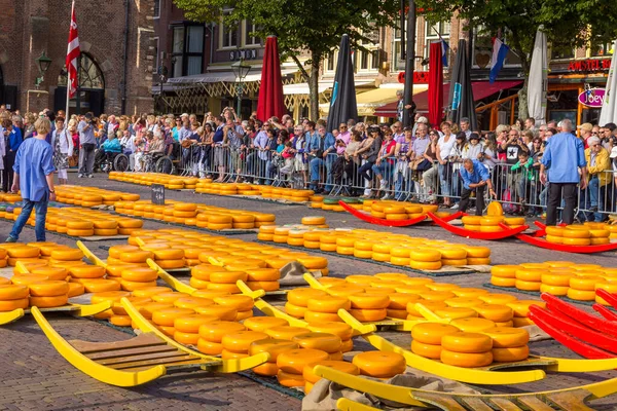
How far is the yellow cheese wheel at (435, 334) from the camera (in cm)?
789.3
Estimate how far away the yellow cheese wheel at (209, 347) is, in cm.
773.8
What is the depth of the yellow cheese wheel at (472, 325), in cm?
829.3
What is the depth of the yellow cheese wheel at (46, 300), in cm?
957.8
